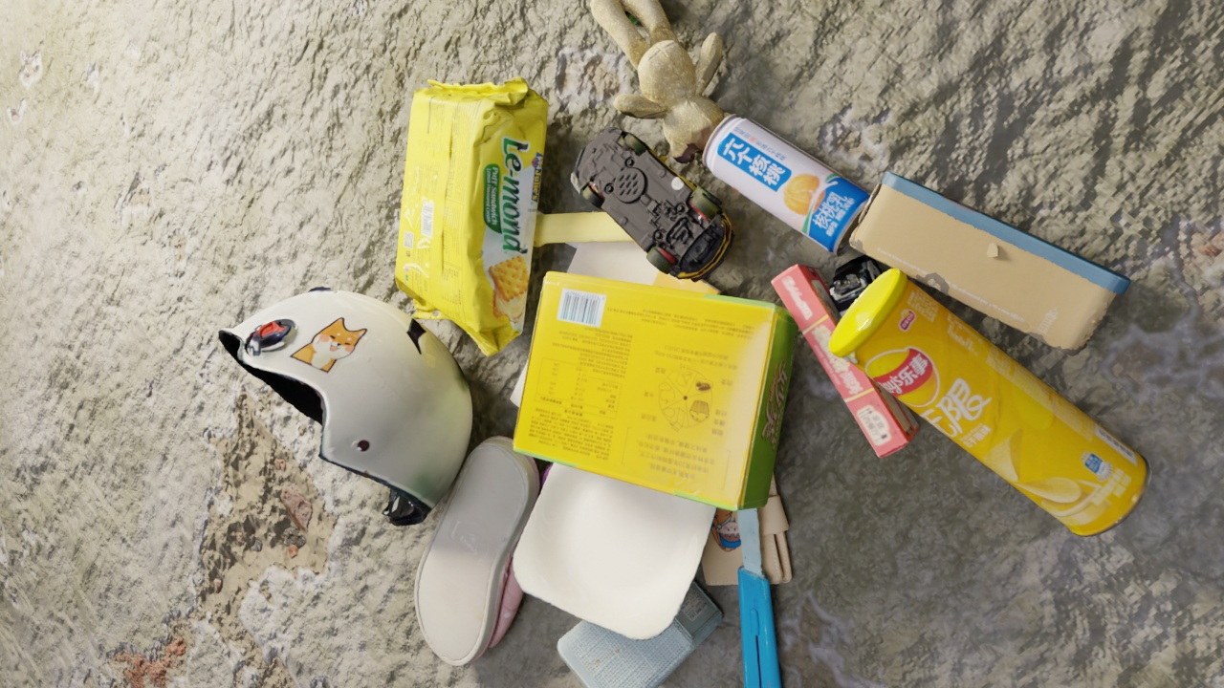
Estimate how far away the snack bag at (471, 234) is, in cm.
82.1
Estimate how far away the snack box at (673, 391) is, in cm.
70.9
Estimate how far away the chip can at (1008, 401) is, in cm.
59.2
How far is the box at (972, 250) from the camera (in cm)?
60.3
